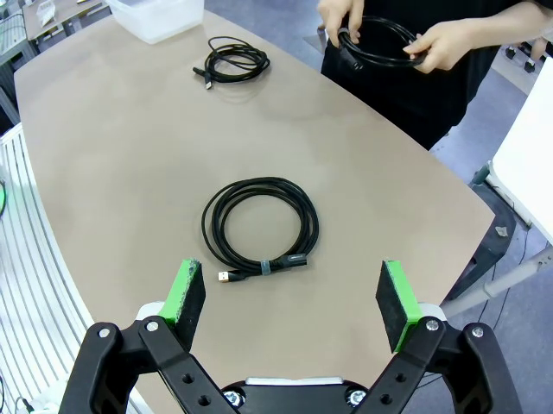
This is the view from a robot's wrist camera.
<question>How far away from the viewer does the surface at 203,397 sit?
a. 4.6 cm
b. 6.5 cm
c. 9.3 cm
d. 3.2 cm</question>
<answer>b. 6.5 cm</answer>
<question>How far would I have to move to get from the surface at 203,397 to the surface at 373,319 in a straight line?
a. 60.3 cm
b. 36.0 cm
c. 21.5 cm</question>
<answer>b. 36.0 cm</answer>
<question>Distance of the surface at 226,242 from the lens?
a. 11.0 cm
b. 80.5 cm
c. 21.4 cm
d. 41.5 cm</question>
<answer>d. 41.5 cm</answer>
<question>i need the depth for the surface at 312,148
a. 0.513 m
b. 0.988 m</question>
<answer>a. 0.513 m</answer>
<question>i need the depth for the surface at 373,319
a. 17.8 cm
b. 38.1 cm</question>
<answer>b. 38.1 cm</answer>
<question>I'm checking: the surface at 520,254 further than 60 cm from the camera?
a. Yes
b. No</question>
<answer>a. Yes</answer>
